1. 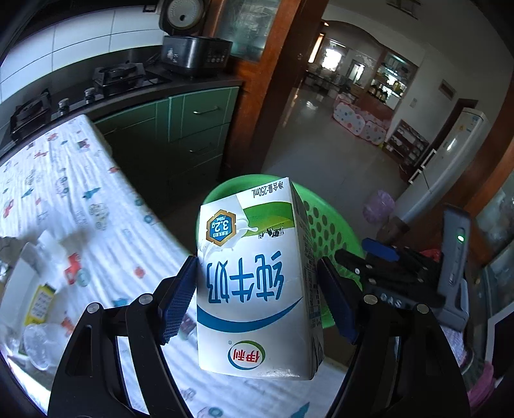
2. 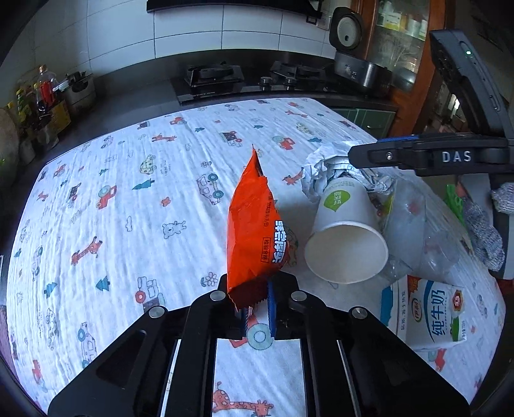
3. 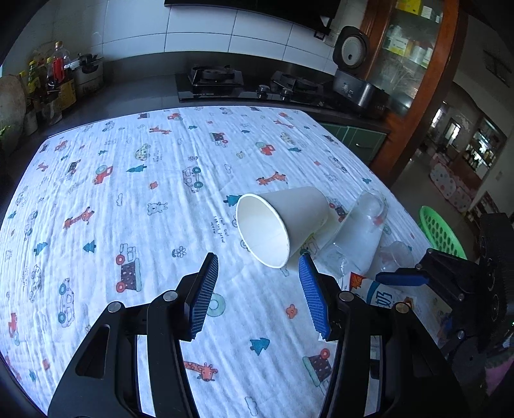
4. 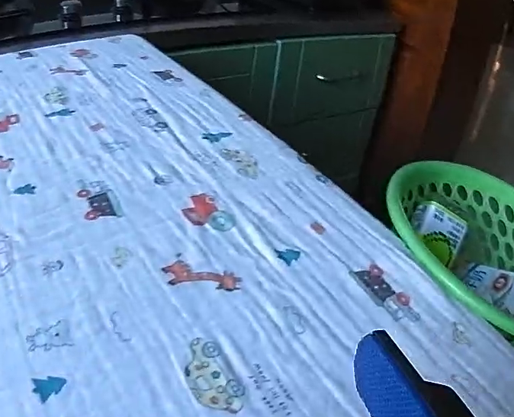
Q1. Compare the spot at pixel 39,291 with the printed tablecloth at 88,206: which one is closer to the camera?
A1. The spot at pixel 39,291.

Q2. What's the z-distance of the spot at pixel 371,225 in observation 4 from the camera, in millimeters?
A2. 375 millimeters.

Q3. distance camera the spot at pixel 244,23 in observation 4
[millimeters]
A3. 866 millimeters.

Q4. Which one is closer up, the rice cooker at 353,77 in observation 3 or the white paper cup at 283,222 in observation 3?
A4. The white paper cup.

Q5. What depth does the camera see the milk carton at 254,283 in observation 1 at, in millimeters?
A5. 94 millimeters.

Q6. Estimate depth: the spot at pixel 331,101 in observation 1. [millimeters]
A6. 4361 millimeters.

